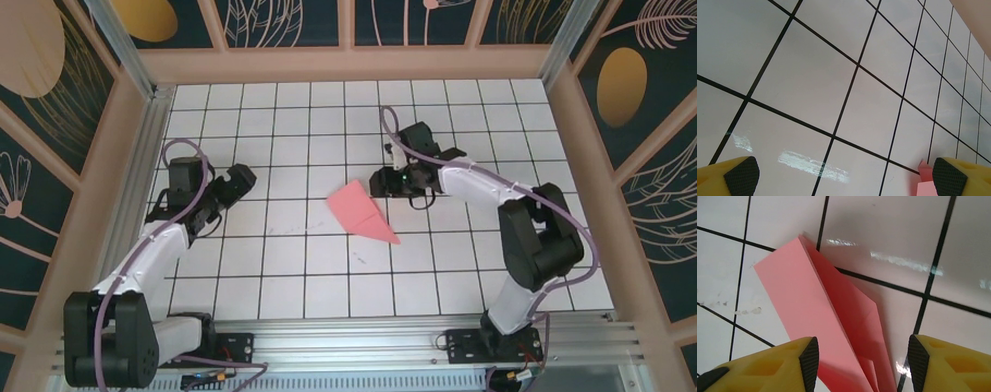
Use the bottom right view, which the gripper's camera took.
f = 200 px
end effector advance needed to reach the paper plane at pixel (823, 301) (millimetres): 47
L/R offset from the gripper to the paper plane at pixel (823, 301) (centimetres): left: 3
